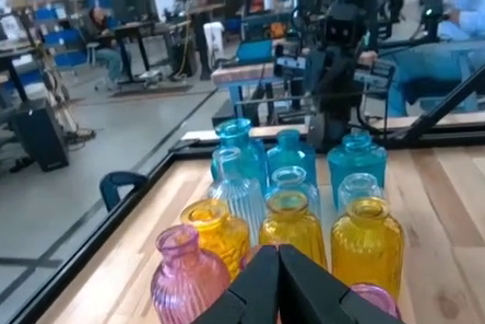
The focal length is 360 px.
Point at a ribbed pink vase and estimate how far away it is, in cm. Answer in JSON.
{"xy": [191, 275], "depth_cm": 24.3}
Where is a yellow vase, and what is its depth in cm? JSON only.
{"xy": [222, 229], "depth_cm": 31.5}
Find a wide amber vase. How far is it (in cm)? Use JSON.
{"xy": [291, 226], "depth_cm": 28.6}
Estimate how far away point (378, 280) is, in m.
0.295
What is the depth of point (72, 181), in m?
3.034
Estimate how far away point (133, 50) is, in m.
5.633
